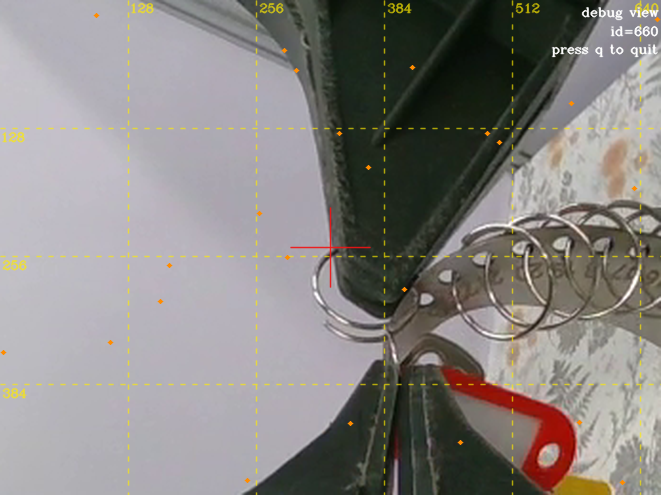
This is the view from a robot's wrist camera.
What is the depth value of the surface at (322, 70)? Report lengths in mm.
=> 166
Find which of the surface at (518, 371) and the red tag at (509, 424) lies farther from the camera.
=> surface at (518, 371)
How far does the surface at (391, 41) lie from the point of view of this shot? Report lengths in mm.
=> 172
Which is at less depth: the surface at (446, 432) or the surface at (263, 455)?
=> surface at (446, 432)
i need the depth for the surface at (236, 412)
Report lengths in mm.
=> 789
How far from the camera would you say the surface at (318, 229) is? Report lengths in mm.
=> 916
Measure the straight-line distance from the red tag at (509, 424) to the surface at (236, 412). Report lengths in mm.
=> 666
